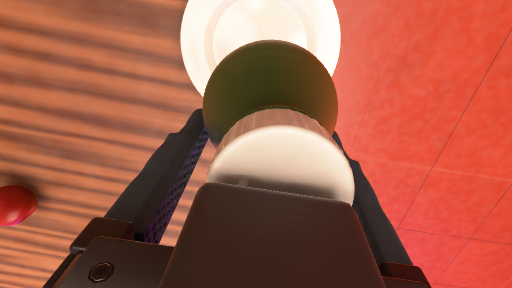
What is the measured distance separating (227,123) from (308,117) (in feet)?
0.12

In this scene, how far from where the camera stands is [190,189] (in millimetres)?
595

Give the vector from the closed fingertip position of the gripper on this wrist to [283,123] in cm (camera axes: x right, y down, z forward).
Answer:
(0.1, 0.5, -11.3)

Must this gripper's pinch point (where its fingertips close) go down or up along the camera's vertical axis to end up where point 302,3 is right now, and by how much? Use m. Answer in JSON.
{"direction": "up", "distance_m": 0.203}

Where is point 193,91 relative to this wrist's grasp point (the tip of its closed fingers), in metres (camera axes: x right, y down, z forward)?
(-0.122, -0.089, 0.314)

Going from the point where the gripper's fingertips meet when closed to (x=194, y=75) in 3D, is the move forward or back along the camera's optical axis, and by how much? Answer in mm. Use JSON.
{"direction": "forward", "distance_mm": 282}

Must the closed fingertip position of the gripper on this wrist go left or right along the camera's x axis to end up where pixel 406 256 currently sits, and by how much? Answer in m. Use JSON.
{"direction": "right", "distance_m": 0.042}

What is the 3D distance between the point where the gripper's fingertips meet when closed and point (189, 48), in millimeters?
322

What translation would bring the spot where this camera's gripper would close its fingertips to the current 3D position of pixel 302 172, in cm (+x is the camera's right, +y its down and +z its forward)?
(0.5, 1.5, -11.3)

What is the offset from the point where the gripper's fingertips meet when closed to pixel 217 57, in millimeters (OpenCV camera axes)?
(-71, -139, 276)

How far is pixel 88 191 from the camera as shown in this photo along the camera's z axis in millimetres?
616

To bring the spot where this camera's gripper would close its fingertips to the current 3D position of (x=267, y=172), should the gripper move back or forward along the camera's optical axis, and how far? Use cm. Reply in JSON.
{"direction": "back", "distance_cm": 11.2}

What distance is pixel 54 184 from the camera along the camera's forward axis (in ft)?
2.01

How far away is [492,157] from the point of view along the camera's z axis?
1.35 m

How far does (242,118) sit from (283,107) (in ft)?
0.04

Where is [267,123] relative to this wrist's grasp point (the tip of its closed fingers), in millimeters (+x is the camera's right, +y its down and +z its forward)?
(-3, 5, -114)

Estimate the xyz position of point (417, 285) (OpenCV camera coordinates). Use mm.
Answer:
(38, 34, 62)

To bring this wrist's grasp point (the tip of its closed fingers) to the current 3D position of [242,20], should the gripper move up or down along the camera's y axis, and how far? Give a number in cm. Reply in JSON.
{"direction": "up", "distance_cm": 18.9}

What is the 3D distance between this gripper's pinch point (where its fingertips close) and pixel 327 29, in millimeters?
309

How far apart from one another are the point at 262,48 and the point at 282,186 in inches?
3.09
